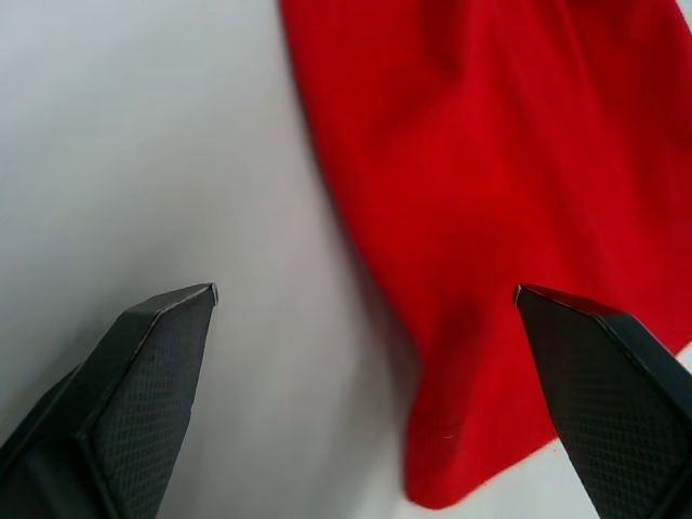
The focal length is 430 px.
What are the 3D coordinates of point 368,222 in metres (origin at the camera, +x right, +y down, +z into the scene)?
(0.006, -0.009, 0.121)

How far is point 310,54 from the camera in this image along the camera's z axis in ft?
0.43

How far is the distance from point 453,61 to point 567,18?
8.2 cm

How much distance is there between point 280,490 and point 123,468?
4.7cm

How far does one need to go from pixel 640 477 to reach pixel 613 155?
0.16 m

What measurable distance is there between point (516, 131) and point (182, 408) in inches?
5.64

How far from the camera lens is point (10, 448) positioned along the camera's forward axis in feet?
0.18

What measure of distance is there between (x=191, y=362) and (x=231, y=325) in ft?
0.06

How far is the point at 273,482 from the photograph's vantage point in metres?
0.10

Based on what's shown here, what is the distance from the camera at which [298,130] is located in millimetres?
124

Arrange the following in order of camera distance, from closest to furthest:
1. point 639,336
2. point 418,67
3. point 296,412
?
point 639,336 < point 296,412 < point 418,67

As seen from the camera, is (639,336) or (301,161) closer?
(639,336)

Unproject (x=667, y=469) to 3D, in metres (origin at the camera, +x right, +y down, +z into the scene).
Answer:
(0.043, 0.029, 0.056)

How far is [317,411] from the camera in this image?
0.11m

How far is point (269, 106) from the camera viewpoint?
0.399 feet

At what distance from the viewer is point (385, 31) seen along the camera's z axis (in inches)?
5.59

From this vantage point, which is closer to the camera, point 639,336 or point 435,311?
point 639,336

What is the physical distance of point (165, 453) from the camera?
73mm

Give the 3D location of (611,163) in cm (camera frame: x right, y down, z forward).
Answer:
(11.3, -3.9, 17.9)

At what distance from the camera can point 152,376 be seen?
67 mm

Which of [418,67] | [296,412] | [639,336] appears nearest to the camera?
[639,336]

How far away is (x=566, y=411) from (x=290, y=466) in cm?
6.2

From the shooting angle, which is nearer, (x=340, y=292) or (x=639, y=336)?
(x=639, y=336)
